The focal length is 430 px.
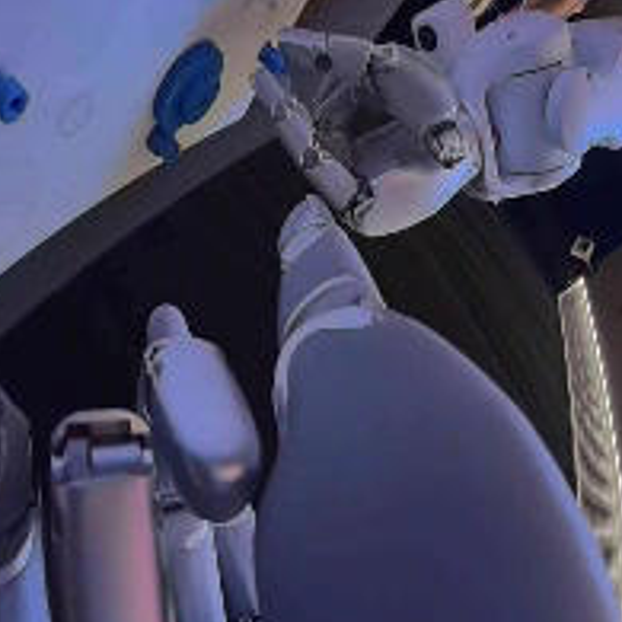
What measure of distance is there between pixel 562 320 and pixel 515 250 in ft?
2.486

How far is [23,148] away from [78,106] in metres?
0.035

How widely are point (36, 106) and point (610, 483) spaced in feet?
8.922

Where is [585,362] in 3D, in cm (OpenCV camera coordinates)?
(192.9, 24.0, 266.1)

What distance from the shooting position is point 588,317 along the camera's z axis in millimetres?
2869

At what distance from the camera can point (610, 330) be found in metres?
2.649

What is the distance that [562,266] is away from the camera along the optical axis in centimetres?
320.5

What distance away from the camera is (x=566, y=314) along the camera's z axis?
307.3 centimetres

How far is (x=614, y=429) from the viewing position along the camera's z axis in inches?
86.36

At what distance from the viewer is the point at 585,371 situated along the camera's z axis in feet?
8.565

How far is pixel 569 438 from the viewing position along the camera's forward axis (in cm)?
233.1

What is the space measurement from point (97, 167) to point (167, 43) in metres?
0.083

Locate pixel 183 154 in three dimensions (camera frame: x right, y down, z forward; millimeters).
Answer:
(-126, -127, 410)

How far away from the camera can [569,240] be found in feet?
10.252

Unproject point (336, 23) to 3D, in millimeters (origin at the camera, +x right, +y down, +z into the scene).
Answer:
(35, -305, 529)

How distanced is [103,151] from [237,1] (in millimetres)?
124

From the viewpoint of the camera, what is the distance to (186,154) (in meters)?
0.418

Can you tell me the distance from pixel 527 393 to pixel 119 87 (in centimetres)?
224.3
